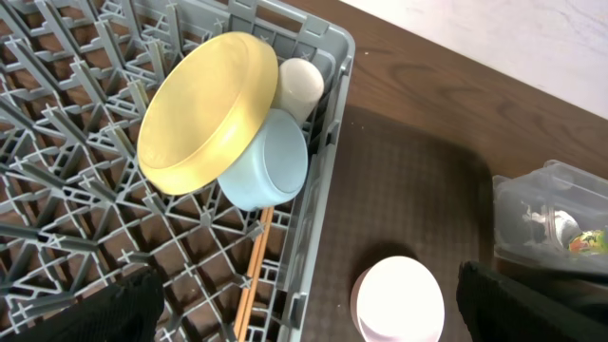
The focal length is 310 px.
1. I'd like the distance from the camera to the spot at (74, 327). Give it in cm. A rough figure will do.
Its depth is about 6 centimetres.
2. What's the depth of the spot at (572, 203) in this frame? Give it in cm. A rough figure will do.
About 53 centimetres.
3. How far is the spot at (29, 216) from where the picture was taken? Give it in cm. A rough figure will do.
It's 32 centimetres away.
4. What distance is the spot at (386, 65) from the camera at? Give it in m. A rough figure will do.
Its depth is about 0.53 metres.
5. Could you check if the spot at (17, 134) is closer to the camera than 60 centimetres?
yes
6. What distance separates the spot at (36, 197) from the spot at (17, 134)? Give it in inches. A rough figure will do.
3 inches or so.
